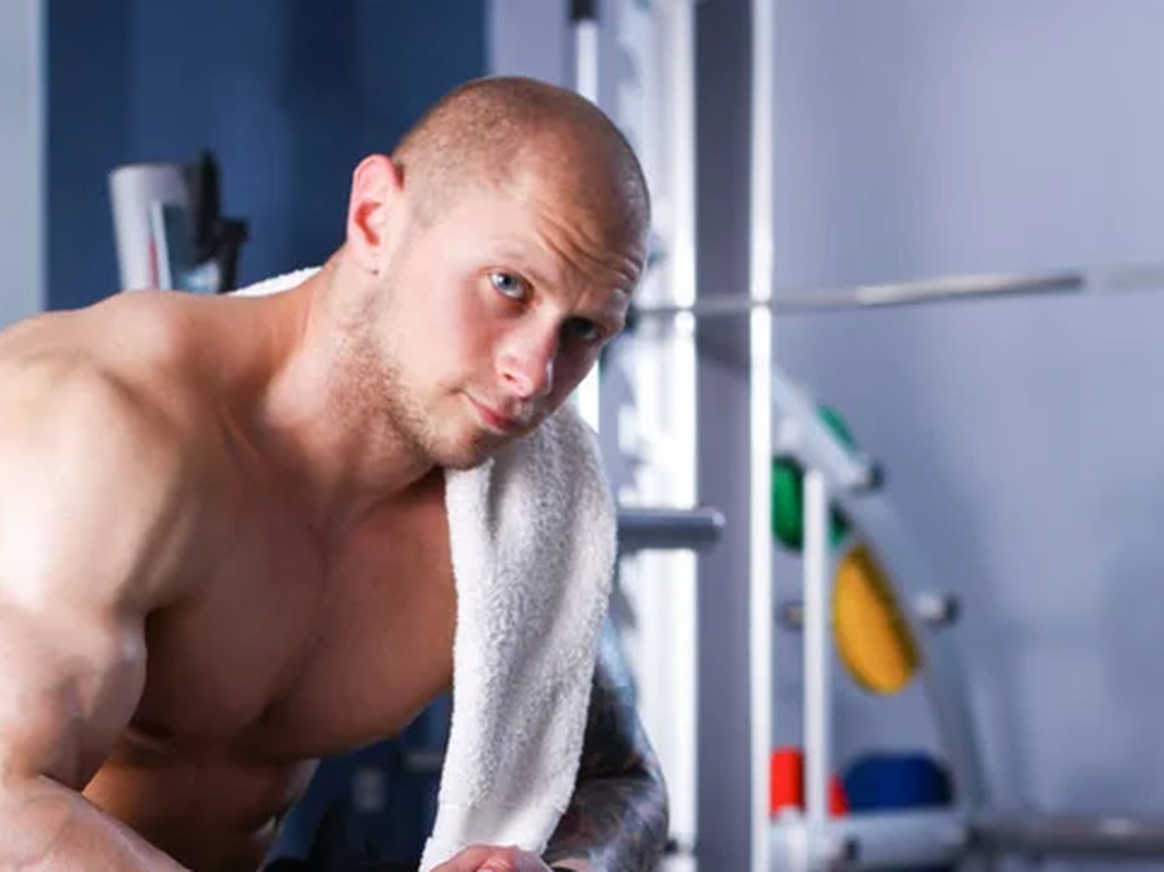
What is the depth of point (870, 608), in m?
4.79
